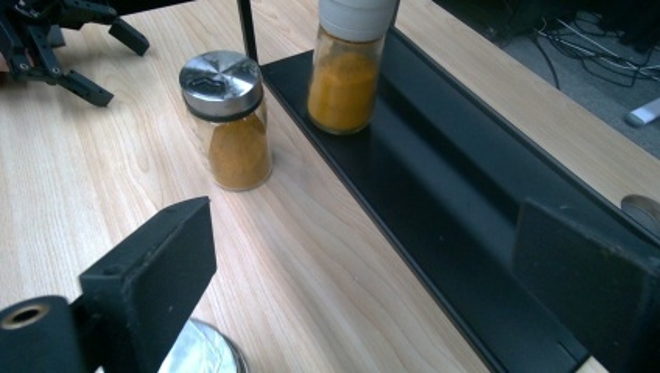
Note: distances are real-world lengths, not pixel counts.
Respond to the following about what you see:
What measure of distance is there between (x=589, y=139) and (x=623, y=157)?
0.118 ft

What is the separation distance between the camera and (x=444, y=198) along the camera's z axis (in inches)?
11.53

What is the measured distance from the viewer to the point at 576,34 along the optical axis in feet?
5.583

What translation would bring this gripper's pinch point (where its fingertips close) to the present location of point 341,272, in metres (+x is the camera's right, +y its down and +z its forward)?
(0.000, 0.059, 0.142)

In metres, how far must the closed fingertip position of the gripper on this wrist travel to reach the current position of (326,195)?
0.184

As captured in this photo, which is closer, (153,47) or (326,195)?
(326,195)

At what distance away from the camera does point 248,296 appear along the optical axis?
0.786ft

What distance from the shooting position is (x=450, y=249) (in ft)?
0.868

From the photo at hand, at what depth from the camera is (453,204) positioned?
0.290 metres

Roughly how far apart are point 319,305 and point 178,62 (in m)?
0.319

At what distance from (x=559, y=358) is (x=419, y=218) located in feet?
0.430

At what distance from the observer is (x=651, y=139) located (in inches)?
54.04

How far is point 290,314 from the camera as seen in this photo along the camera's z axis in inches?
9.24

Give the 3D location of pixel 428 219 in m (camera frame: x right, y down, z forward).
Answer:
(0.082, 0.028, 0.279)

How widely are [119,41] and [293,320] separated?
39.2cm

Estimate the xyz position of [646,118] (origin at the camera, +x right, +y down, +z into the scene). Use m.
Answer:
(1.332, -0.283, 1.413)

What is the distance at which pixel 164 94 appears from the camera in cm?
35.7

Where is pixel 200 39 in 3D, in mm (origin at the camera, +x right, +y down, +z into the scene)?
(-161, -183, 419)

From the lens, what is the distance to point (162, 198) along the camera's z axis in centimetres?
28.2

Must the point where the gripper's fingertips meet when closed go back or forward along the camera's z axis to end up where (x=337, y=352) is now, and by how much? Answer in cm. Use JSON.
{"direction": "forward", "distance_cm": 11.1}

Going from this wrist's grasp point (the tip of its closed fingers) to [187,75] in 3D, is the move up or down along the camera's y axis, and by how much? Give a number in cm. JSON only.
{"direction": "up", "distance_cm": 8.1}

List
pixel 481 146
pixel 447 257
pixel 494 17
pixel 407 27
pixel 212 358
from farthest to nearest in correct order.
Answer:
1. pixel 494 17
2. pixel 407 27
3. pixel 481 146
4. pixel 447 257
5. pixel 212 358

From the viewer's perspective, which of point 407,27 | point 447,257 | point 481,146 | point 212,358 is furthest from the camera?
point 407,27

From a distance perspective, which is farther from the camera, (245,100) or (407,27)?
(407,27)

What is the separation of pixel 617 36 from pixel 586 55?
25.3 centimetres

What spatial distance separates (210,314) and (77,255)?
0.115m

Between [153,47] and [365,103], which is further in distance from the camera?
[153,47]
